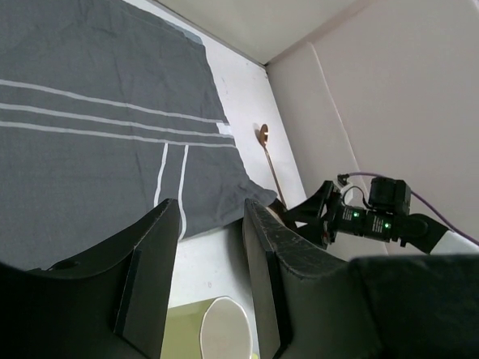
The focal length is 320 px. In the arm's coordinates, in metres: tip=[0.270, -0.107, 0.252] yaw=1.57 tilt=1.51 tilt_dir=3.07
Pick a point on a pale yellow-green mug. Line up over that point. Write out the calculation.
Pale yellow-green mug: at (228, 336)
Going straight down, the gripper lands at: (16, 286)
Error right in the image ~ 0.204 m
Error up in the image ~ -0.030 m
Image right, in the arm's axes = (cos(yaw), sin(yaw)) = (cos(1.57), sin(1.57)) = (0.001, 1.000)
Image up, in the arm's axes = (-sin(yaw), cos(yaw)) = (-1.000, 0.001)
Move = error right * image right + error up * image up = 0.204 * (0.001, 1.000) + (-0.030) * (-1.000, 0.001) = (0.030, 0.204) m
Goal = tip + move = (0.270, -0.107) + (0.030, 0.204) = (0.300, 0.097) m
Length of the move = sqrt(0.030**2 + 0.204**2) = 0.206 m
Already lined up (within 0.02 m)? 0.206 >= 0.02, so no
